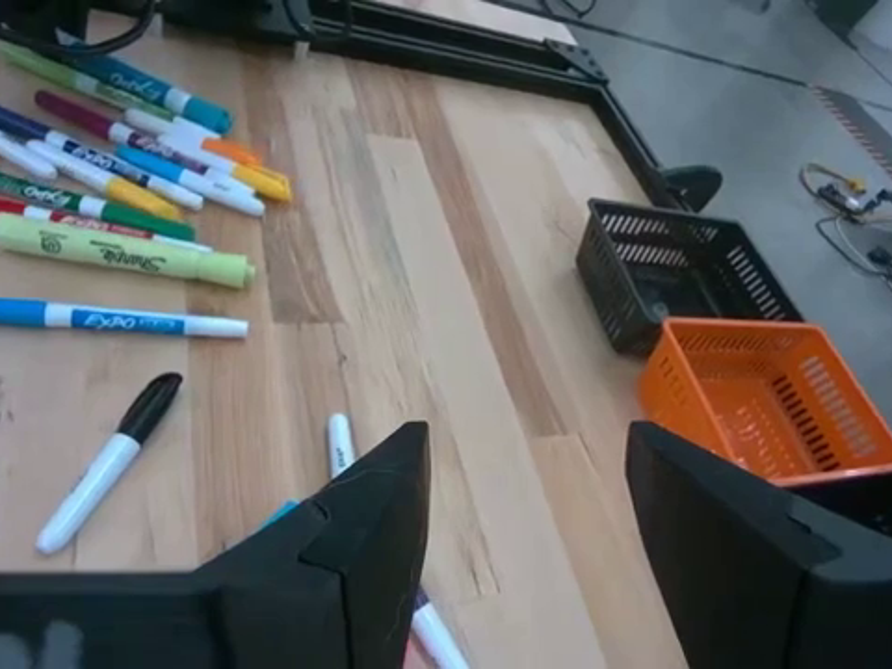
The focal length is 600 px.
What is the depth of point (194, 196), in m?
0.355
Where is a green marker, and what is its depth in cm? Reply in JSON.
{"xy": [58, 197], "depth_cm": 31.9}
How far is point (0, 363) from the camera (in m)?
0.266
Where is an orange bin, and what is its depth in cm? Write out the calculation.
Position in the image: (749, 387)
Edge pixels: (639, 398), (871, 408)
Apparent span = sqrt((871 - 639)**2 + (408 - 398)**2) = 232 px
True span ~ 15.7 cm
Distance = focal length * true span / apparent span = 600 * 15.7 / 232 = 40.6 cm
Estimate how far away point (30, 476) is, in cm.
24.5
